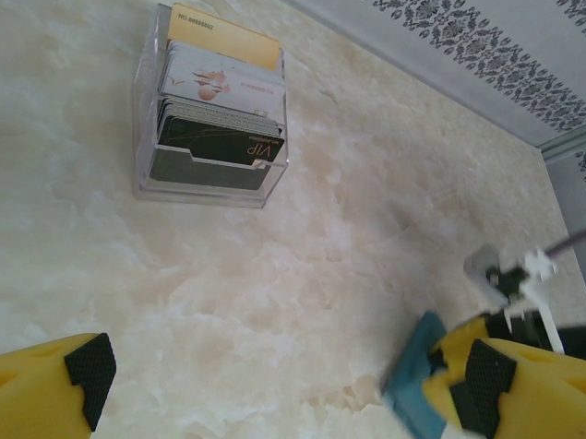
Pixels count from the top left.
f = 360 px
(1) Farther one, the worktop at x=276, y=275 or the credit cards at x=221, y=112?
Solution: It would be the worktop.
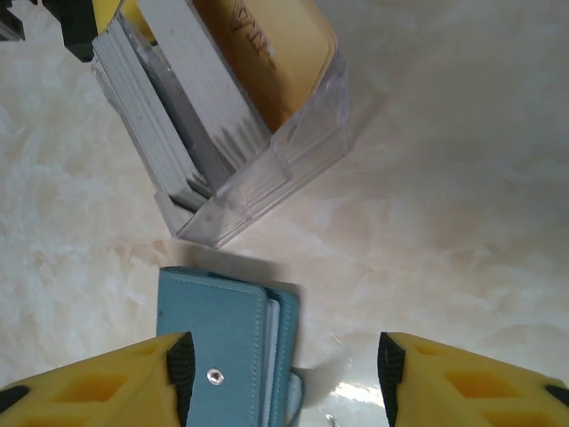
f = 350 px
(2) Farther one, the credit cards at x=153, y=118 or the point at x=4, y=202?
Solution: It would be the point at x=4, y=202.
